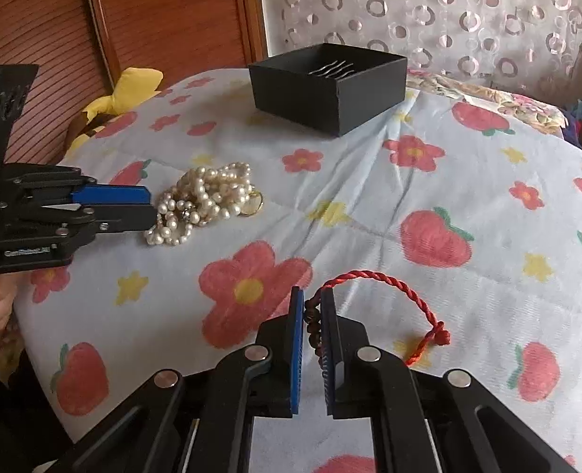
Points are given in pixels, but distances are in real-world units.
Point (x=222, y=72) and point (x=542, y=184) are 51.3cm apart.
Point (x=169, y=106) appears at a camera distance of 37.5cm.
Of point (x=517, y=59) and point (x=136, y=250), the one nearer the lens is point (x=136, y=250).
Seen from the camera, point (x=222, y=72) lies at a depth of 45.8cm.
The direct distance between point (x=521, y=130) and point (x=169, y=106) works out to 47.9cm.
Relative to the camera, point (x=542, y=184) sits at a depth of 18.6cm.
